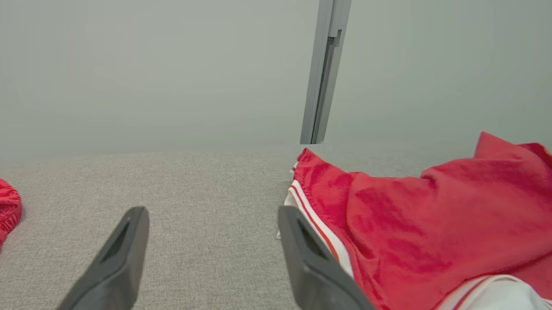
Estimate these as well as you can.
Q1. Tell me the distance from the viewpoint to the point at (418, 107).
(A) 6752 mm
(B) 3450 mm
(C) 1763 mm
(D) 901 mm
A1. (D)

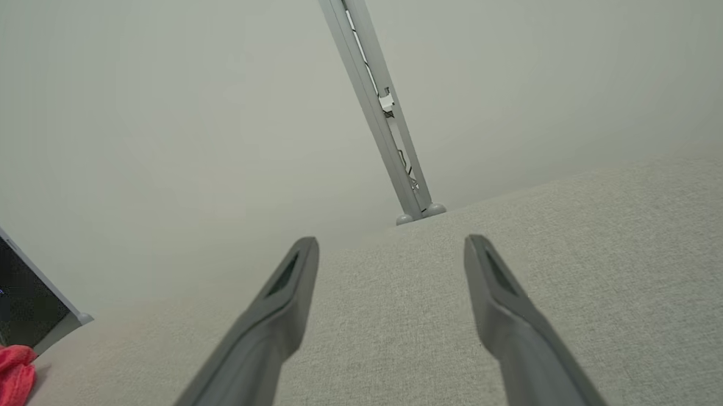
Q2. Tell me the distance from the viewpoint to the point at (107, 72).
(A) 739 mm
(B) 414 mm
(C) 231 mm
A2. (A)

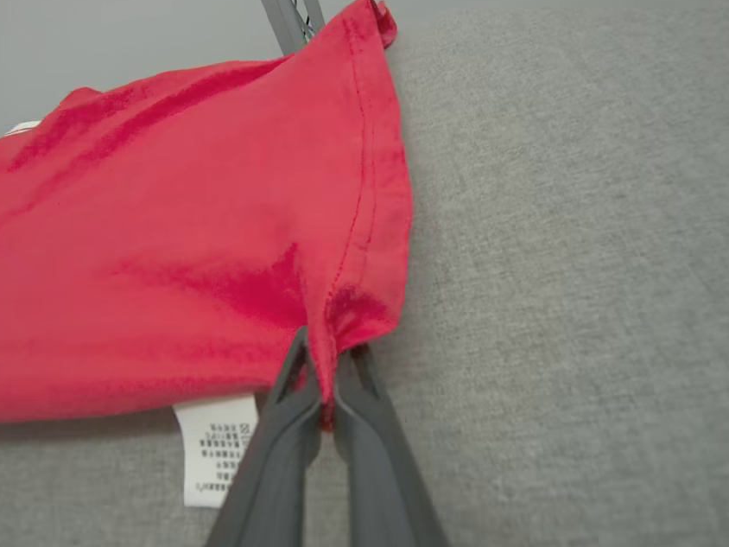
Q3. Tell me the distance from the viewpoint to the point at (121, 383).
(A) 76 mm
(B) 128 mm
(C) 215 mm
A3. (B)

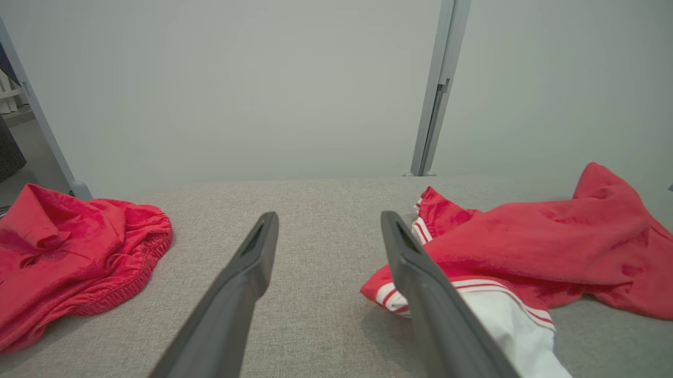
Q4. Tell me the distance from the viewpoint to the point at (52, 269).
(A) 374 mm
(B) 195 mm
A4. (B)

